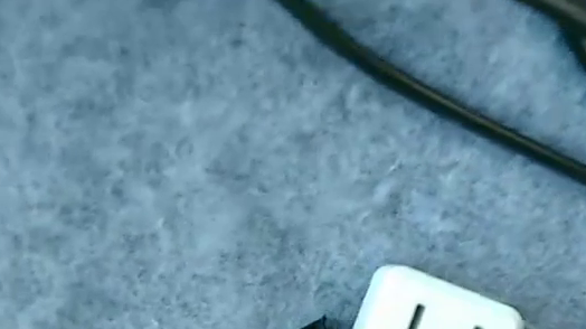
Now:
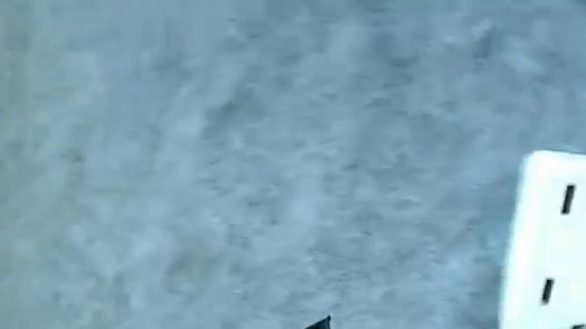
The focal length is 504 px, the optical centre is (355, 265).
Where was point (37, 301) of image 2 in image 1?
out of view
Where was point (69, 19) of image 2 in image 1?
out of view
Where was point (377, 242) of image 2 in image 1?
out of view
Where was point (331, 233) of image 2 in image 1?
out of view
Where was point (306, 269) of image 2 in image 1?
out of view
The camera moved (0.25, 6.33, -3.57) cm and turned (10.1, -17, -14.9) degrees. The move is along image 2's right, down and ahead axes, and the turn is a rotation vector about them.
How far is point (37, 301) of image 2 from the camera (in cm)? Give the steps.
Same point in image 1: out of view, so can't triangulate
Depth by eye ≈ 21.8 cm
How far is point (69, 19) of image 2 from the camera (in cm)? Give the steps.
Same point in image 1: out of view, so can't triangulate
Depth by eye ≈ 18.1 cm
